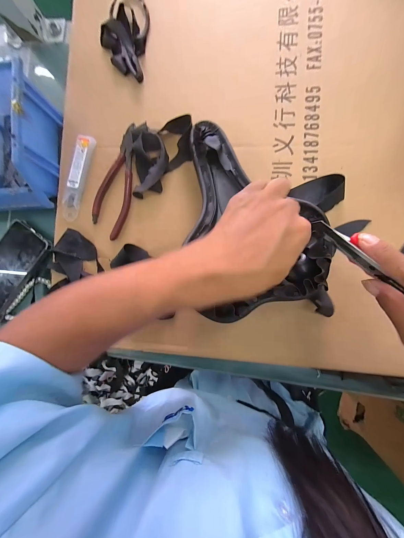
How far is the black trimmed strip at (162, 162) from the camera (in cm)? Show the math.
Edge pixels: (189, 115), (134, 196)
True size ≈ 14.0 cm
Size in pixels = √((189 - 134)² + (196 - 115)²) = 98 px
Focal length ≈ 200 px
Distance = focal length · true size / size in pixels = 200 · 14.0 / 98 = 28.6 cm
